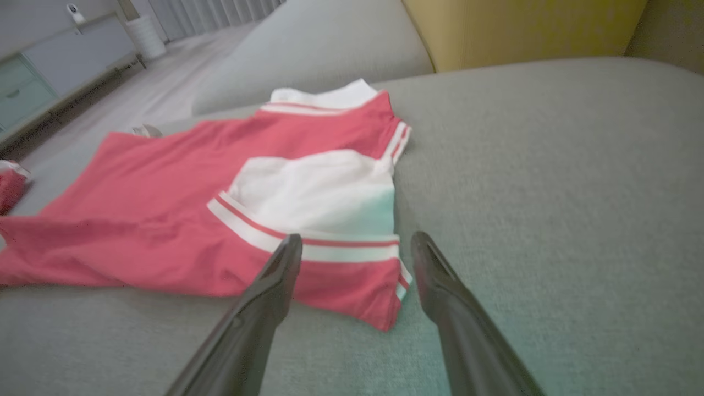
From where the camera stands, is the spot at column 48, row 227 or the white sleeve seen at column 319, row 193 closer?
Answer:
the white sleeve seen at column 319, row 193
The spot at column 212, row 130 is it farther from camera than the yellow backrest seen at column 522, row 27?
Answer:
nope
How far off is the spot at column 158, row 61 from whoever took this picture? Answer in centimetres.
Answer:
around 264.0 centimetres
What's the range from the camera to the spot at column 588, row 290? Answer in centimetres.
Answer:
around 14.8 centimetres
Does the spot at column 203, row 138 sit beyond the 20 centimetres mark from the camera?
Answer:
yep
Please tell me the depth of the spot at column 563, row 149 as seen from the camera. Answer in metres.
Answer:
around 0.218 metres
